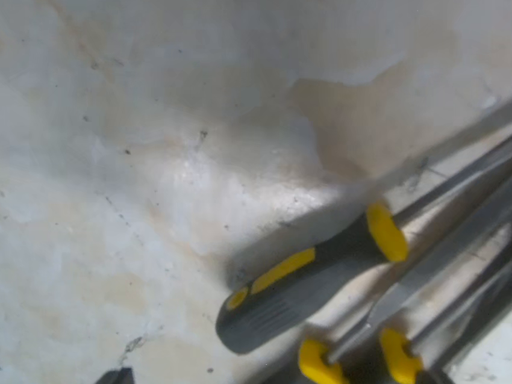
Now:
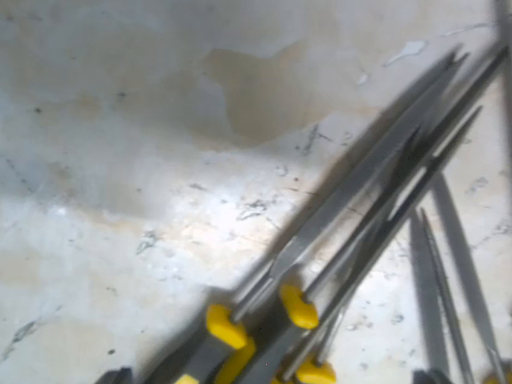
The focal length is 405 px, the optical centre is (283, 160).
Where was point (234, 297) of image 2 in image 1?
[330, 334]
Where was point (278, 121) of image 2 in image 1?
[377, 157]
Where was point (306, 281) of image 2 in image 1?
[413, 328]
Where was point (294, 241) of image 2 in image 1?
[396, 287]
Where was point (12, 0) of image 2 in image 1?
[96, 47]
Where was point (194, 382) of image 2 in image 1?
out of view
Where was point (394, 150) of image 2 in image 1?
out of view
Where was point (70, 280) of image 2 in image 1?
[171, 306]
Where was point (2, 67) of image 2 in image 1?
[93, 112]
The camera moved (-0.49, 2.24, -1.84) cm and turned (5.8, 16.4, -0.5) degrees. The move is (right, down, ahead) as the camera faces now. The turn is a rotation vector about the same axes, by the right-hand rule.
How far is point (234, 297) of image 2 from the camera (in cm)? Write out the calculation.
Match in image 1: (330, 334)
Lens distortion: small, but non-square pixels can throw off triangulation
Depth by eye ≈ 15.0 cm
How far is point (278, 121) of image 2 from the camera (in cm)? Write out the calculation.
Match in image 1: (377, 157)
Lens distortion: small
Without the rotation = (377, 157) rotated by (-5.8, -16.4, 0.5) degrees = (259, 198)
Parallax in y = 198 - 121 = 77 px
Pixels from centre = 198 - 160 = 38 px
Depth = (focal length · move down - pixels from centre · move ahead) / parallax = (405 · 2.24 - 38 · (-1.84)) / 77 = (907.2 - (-69.92)) / 77 = 977.12 / 77 = 12.7 cm
